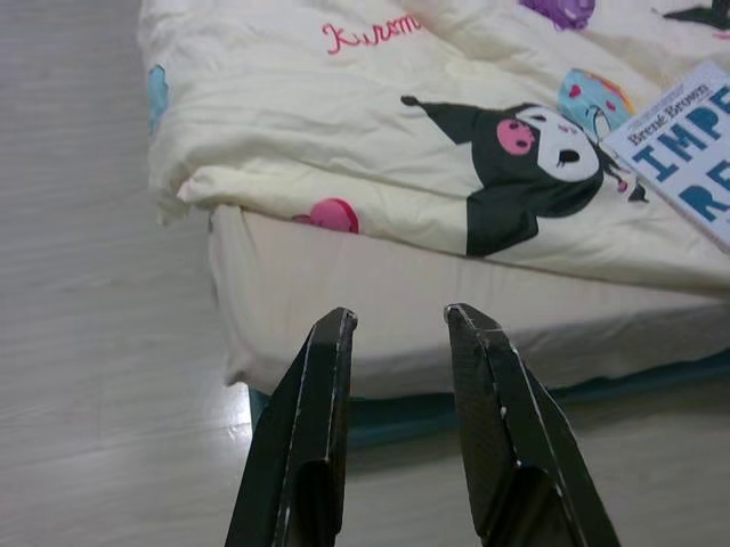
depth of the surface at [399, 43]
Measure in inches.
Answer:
Approx. 20.2 inches
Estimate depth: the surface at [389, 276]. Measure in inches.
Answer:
Approx. 17.4 inches
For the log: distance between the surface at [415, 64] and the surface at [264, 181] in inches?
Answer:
Approx. 8.2 inches
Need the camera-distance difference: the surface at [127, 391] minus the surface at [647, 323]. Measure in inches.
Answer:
Approx. 12.6 inches
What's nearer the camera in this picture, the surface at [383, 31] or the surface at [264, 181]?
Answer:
The surface at [264, 181]
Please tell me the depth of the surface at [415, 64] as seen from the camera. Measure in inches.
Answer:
Approx. 19.6 inches
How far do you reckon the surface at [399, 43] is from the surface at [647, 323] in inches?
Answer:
Approx. 15.3 inches
